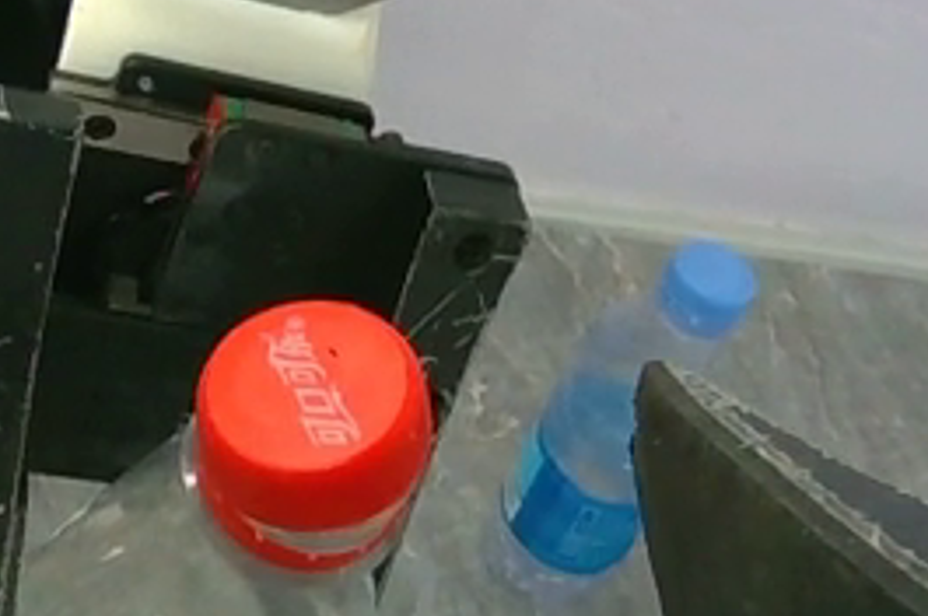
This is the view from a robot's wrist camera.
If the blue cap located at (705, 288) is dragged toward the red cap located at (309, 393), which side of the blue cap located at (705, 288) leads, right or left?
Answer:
left
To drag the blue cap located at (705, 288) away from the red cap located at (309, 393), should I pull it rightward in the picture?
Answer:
yes
